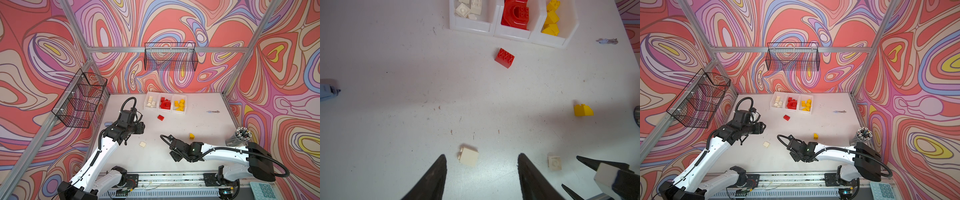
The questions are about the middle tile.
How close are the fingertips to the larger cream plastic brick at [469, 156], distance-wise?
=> 18.2 centimetres away.
